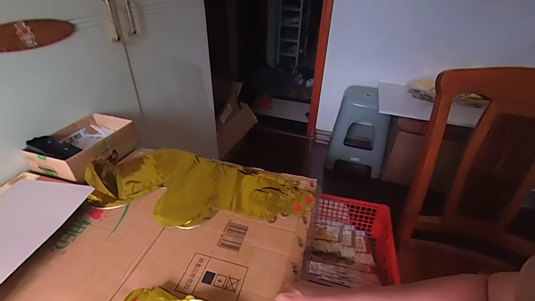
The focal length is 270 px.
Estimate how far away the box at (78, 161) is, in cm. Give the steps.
Opposite edges: (36, 172), (132, 120)
Physical size ≈ 25.3 cm
Size in the image = √((132 - 36)² + (172 - 120)²) = 109 px
Distance = focal length × physical size / size in the image = 270 × 25.3 / 109 = 62.7 cm
